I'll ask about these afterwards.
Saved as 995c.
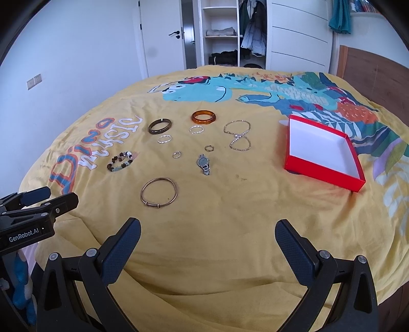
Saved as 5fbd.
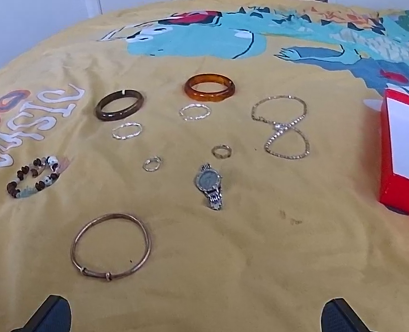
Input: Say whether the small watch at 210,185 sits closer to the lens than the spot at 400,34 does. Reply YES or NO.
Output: YES
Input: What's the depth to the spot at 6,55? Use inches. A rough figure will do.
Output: 59 inches
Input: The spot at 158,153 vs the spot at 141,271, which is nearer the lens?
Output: the spot at 141,271
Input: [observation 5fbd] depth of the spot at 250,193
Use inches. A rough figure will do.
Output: 11 inches
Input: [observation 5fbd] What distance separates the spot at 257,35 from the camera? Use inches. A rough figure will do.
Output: 26 inches
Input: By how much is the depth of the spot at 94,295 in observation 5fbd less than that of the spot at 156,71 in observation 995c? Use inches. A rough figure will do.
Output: 67 inches
